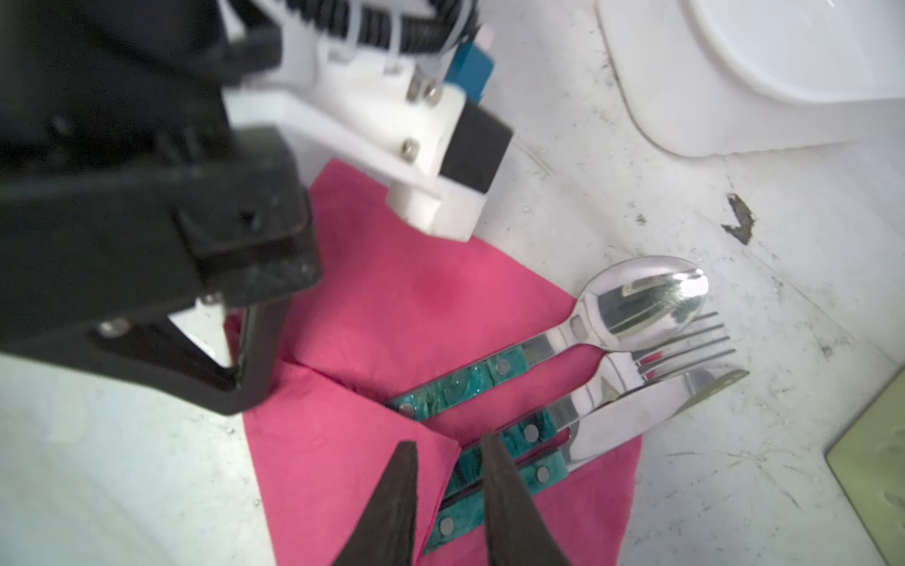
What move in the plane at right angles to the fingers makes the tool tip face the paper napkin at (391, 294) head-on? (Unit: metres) 0.024 m to the left and 0.012 m up
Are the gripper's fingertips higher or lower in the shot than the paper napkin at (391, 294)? lower
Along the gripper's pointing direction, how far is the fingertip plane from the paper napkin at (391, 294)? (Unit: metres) 0.069 m
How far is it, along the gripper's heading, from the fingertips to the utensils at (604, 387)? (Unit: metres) 0.053 m
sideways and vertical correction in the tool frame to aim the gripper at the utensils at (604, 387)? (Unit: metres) 0.079 m to the right and 0.029 m down
